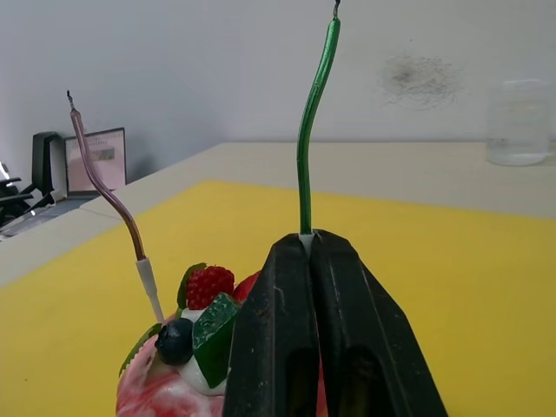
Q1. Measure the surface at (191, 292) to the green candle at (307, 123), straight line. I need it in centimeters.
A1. 8 centimetres

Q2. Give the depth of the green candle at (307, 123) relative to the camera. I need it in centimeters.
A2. 9 centimetres

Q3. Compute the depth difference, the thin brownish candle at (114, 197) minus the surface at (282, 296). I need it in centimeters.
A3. 8 centimetres

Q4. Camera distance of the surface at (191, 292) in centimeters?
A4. 13 centimetres

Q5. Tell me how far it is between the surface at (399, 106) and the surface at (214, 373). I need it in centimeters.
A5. 57 centimetres

